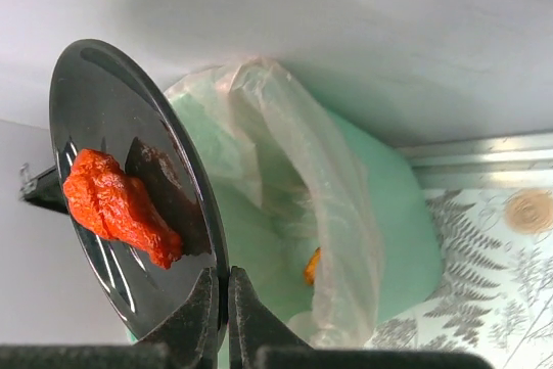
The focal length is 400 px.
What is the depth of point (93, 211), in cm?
18.1
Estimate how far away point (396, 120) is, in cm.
36.4
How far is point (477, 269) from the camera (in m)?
0.392
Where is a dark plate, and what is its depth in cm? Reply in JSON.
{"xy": [105, 121], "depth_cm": 18.2}
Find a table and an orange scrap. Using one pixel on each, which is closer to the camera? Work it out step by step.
Table: pixel (504, 284), depth: about 37.7 cm
Orange scrap: pixel (123, 208), depth: about 17.3 cm
Comparison: 17.3 < 37.7
Closer to the camera: orange scrap
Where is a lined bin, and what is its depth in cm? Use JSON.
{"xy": [392, 233], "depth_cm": 29.9}
